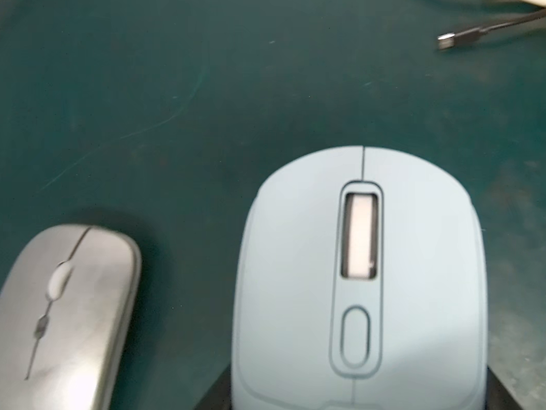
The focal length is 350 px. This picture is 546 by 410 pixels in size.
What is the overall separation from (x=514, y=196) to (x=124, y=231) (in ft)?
0.688

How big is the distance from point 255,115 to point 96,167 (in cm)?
9.0

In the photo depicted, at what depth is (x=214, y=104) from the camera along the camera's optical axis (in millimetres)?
207

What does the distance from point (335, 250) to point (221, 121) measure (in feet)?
0.480

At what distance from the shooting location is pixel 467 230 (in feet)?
0.235

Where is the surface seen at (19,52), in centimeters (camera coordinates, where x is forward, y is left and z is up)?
(23.6, 14.1, 8.4)

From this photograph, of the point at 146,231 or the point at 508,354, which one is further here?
the point at 146,231

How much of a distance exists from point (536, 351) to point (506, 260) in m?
0.044

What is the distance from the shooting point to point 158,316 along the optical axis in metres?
0.198

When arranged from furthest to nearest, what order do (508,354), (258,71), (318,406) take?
(258,71), (508,354), (318,406)

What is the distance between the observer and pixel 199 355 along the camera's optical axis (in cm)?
19.1

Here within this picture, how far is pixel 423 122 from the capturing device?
0.590 ft

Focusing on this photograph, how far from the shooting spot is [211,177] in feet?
0.662

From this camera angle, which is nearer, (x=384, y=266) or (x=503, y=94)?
(x=384, y=266)

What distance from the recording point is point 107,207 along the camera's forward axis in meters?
0.212

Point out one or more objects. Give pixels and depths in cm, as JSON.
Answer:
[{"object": "wireless mouse", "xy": [360, 293], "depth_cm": 7.1}, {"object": "silver mouse", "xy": [52, 357], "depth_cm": 17.8}]

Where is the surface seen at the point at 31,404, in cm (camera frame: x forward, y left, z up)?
(17.8, 9.7, -7.7)

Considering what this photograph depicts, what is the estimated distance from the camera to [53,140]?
22.4cm
